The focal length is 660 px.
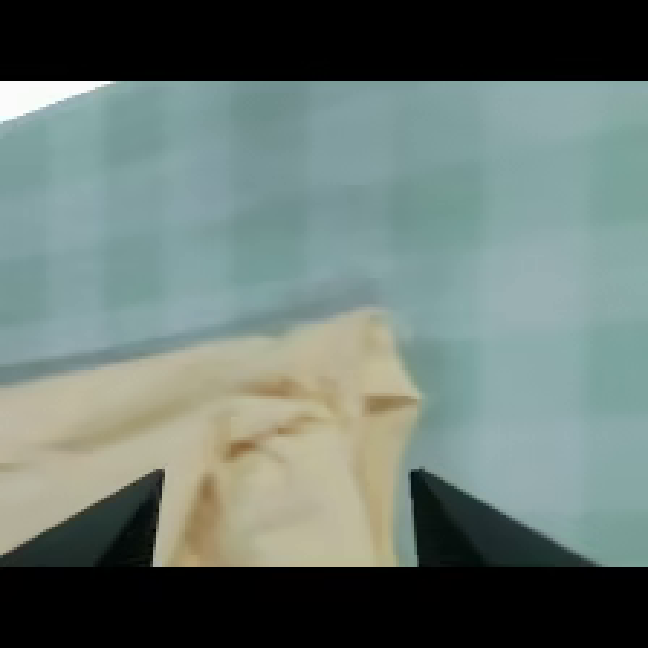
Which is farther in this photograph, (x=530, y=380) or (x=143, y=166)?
(x=143, y=166)

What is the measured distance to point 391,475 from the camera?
0.943 feet

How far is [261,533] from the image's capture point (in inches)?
12.34

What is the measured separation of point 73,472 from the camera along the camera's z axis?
35.9 centimetres

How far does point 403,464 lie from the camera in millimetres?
285

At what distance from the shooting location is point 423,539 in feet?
0.61

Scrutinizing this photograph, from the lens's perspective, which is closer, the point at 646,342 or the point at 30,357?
the point at 646,342

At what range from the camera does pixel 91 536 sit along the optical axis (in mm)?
145

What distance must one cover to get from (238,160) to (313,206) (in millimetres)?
49

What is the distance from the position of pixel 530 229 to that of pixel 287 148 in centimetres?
11.9

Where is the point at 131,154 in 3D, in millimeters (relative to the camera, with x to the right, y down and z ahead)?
(-79, -110, 352)

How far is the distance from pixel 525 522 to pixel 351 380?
0.09 m

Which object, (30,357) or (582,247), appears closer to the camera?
(582,247)

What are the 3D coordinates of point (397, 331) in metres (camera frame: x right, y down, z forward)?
(0.050, -0.013, 0.286)

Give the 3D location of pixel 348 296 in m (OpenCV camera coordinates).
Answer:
(0.030, -0.029, 0.295)

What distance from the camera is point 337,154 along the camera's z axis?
305 mm

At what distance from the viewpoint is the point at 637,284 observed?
24.7 cm

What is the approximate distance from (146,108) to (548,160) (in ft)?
0.67

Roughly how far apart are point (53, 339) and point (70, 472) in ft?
0.24

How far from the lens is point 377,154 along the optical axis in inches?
11.68

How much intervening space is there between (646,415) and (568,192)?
9.0cm
